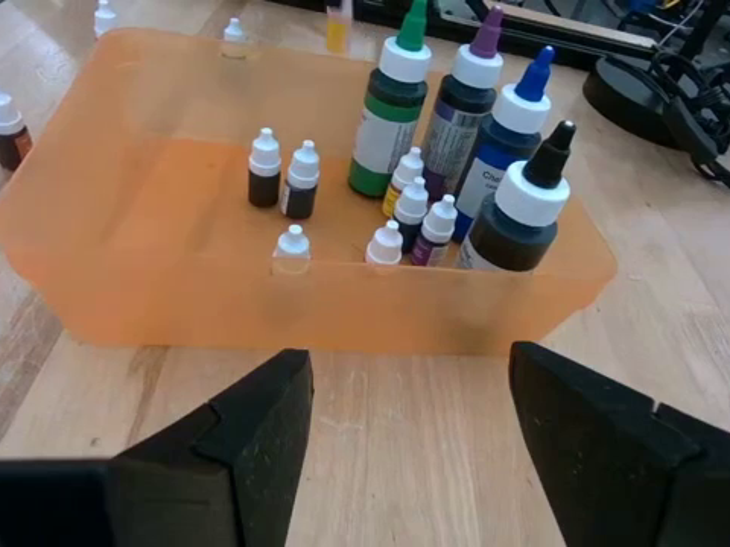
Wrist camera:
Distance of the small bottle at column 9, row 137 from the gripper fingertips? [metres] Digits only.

0.274

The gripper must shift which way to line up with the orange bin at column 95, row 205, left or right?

left

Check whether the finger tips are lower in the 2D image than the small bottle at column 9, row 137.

yes

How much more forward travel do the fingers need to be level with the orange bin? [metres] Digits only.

0.152

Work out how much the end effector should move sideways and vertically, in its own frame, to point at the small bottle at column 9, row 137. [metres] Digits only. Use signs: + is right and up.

[-0.205, 0.034]

